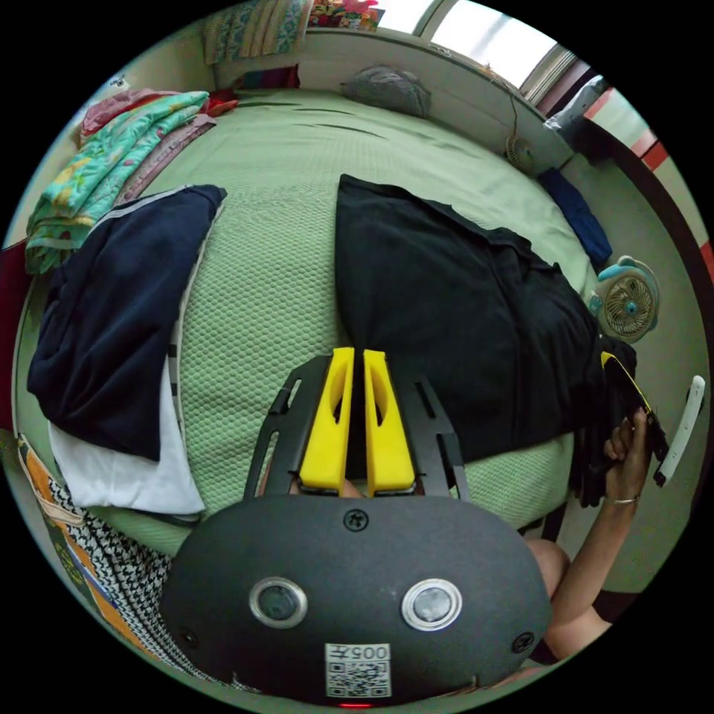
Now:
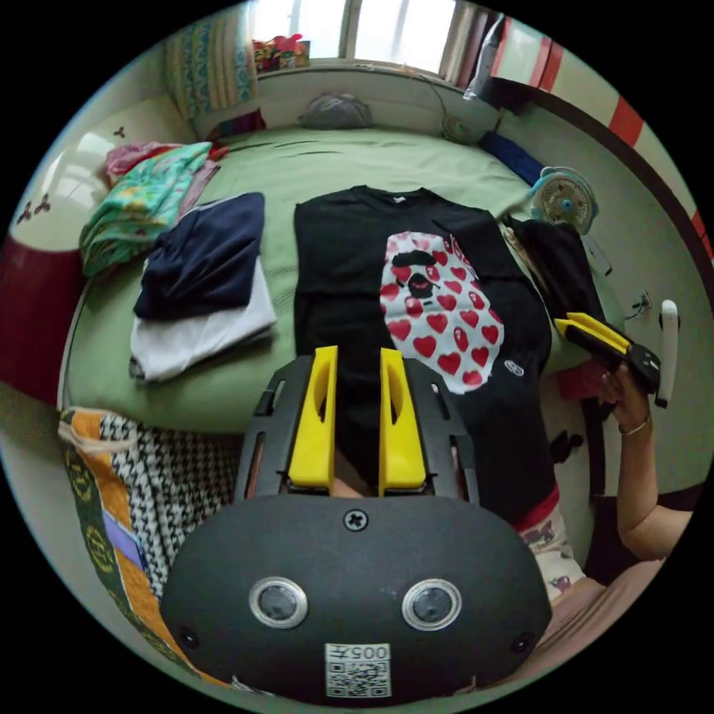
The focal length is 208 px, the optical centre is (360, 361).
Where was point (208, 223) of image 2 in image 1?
[112, 255]
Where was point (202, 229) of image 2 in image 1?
[102, 268]
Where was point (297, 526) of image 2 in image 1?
on the gripper
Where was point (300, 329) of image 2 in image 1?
hidden
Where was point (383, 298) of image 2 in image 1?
hidden
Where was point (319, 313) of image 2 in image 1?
hidden
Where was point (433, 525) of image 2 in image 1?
on the gripper
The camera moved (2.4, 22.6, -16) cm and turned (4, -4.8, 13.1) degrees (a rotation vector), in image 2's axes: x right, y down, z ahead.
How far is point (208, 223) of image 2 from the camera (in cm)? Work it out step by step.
Same point in image 1: (112, 255)
Lens distortion: too large to triangulate
Estimated depth ≈ 28.6 cm
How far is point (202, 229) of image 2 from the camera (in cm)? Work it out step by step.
Same point in image 1: (102, 268)
Lens distortion: too large to triangulate
Estimated depth ≈ 28.1 cm
